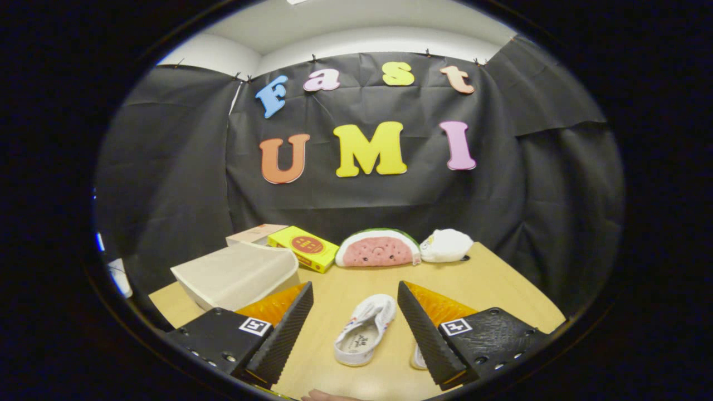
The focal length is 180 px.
The straight-line distance between the surface at (405, 103) and the surface at (353, 160) is 46.6 centimetres.
Measured in 3D, the distance from the surface at (277, 238) to the surface at (408, 247) is 45.9 centimetres.
Looking through the camera, the surface at (277, 238) is about 59.1 centimetres away.
Comparing the surface at (353, 76) and the surface at (464, 299), the more distant object is the surface at (353, 76).
Between the surface at (353, 160) and the surface at (408, 247), the one that comes first in depth is the surface at (408, 247).
The camera depth at the surface at (405, 103) is 80.2 centimetres.
From the surface at (451, 260) to the surface at (353, 76) it is 120.9 centimetres.
Looking through the camera, the surface at (451, 260) is about 52.6 centimetres away.
